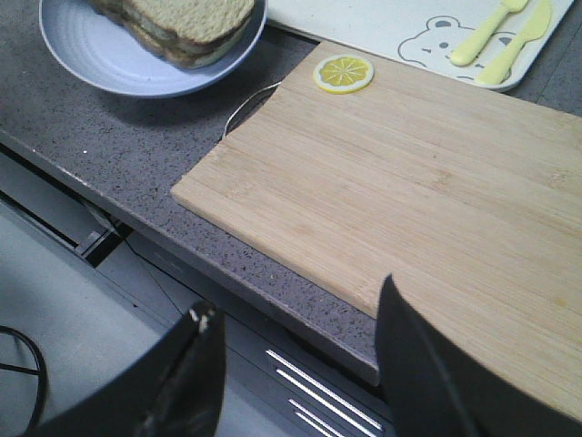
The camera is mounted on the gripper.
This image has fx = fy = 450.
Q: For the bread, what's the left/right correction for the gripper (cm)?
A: Left by 10.1 cm
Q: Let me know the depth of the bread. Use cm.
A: 43.1 cm
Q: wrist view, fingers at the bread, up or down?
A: Up
